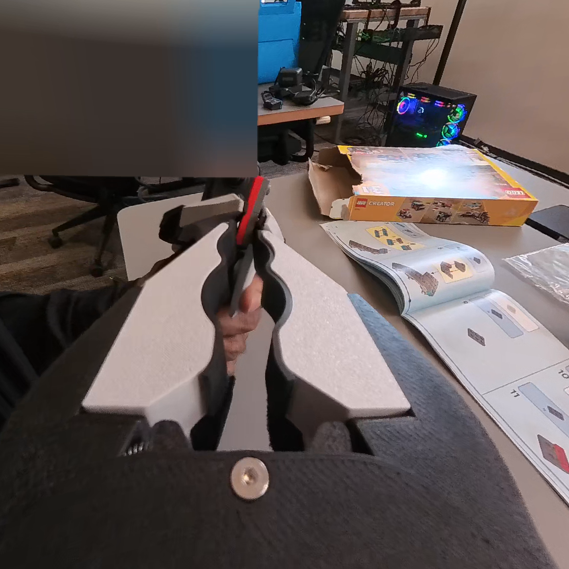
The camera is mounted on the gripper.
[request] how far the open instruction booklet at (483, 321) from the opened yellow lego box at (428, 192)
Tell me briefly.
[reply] Estimated: 21.6 centimeters.
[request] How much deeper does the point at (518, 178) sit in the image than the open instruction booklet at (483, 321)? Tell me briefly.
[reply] By about 27.5 centimeters.
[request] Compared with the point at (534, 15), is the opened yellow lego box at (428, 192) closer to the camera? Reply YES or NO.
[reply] YES
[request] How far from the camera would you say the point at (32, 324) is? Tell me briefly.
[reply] Depth: 26.1 centimeters.
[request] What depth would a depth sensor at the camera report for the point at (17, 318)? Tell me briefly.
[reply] Close to 26.0 centimeters.
